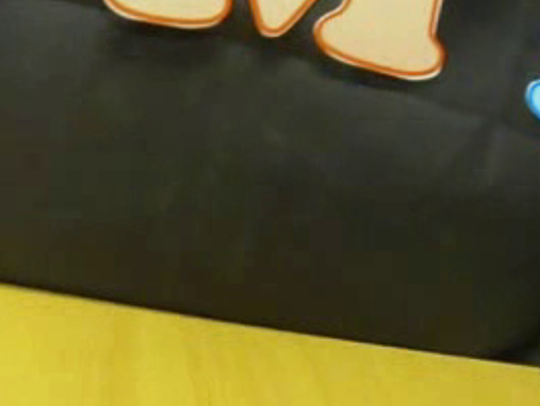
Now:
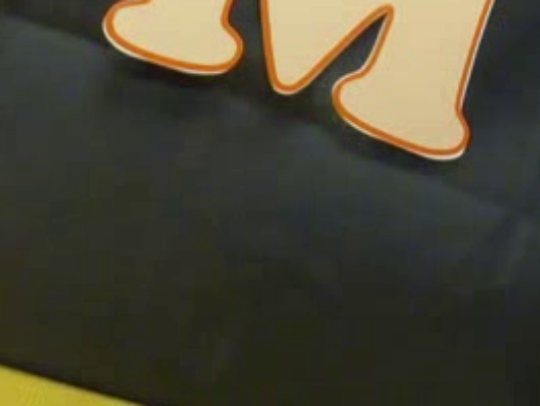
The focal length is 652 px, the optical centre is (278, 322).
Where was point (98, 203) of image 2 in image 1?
[117, 147]
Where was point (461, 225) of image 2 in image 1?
[444, 136]
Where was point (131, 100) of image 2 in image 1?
[136, 56]
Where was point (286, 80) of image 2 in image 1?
[272, 24]
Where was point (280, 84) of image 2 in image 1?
[267, 29]
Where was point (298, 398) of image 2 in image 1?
[310, 301]
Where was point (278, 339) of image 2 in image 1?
[287, 251]
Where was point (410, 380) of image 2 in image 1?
[409, 279]
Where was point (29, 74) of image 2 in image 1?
[41, 42]
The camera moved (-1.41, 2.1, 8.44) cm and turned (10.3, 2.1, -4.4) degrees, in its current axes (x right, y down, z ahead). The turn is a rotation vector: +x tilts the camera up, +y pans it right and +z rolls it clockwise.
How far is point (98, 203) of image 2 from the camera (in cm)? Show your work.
Match in image 1: (117, 147)
Lens distortion: too large to triangulate
Depth by eye ≈ 53.4 cm
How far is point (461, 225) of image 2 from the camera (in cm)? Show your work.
Match in image 1: (444, 136)
Lens distortion: too large to triangulate
Depth by eye ≈ 61.9 cm
